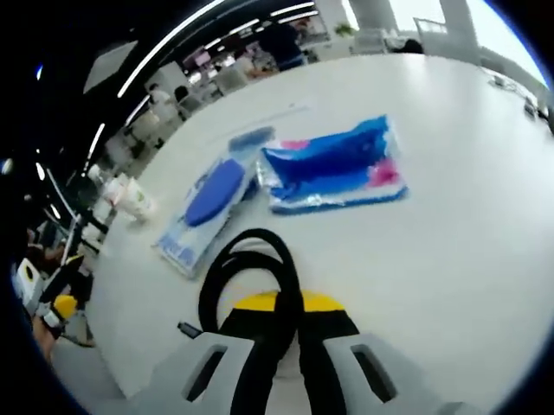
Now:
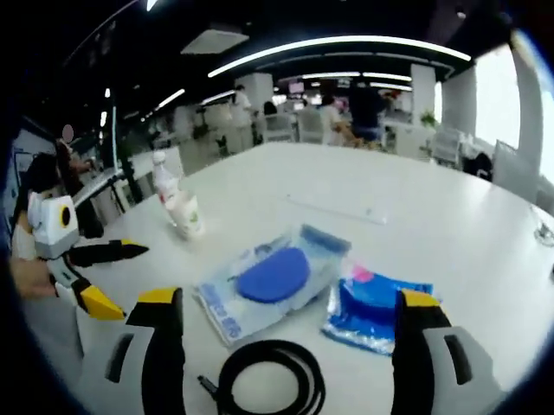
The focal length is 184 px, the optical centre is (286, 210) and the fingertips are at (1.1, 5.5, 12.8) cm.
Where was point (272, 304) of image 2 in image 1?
[218, 214]
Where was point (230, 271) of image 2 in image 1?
[179, 213]
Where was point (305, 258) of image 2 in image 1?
[237, 163]
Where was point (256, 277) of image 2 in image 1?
[199, 202]
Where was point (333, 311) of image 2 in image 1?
[273, 184]
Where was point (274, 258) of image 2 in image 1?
[211, 179]
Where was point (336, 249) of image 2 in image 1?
[262, 139]
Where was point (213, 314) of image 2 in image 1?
[170, 256]
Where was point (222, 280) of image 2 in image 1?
[173, 225]
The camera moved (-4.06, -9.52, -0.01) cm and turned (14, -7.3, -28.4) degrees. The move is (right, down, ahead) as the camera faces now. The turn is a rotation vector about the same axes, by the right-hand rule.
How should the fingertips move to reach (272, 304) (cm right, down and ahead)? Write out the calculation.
Match in image 1: (218, 214)
Lens distortion: too large to triangulate
Depth ≈ 20.4 cm
Right of the camera ≈ -1.8 cm
Down from the camera ≈ 11.6 cm
Offset = (right, down, depth) - fingertips = (-1.8, 11.6, 20.4) - (1.1, 5.5, 12.8) = (-2.9, 6.1, 7.6) cm
Between the fingers? no
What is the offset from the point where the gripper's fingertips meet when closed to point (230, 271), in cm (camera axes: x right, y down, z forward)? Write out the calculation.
Match in image 1: (179, 213)
Lens distortion: too large to triangulate
Depth ≈ 25.1 cm
Right of the camera ≈ -8.2 cm
Down from the camera ≈ 9.0 cm
Offset = (right, down, depth) - fingertips = (-8.2, 9.0, 25.1) - (1.1, 5.5, 12.8) = (-9.3, 3.5, 12.3) cm
Between the fingers? no
